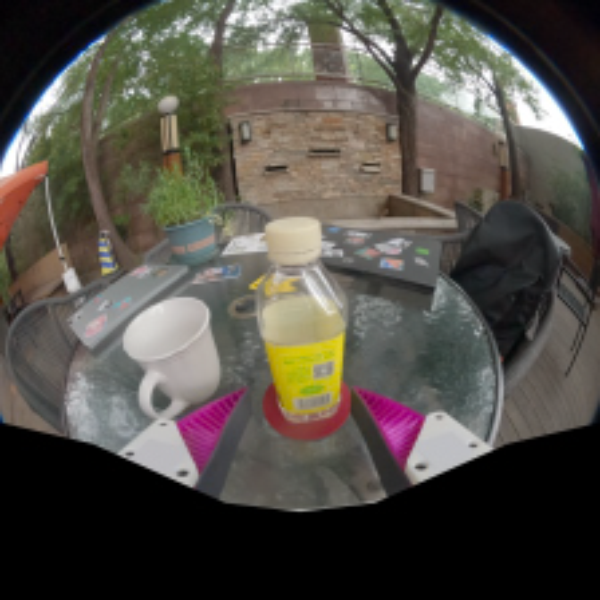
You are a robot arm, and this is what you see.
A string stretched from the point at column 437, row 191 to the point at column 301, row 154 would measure 256cm.
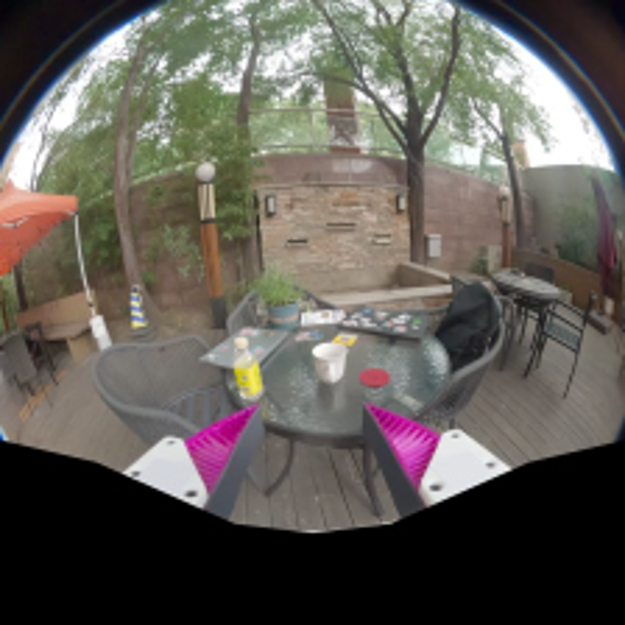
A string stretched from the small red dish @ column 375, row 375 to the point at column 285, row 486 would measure 75cm.
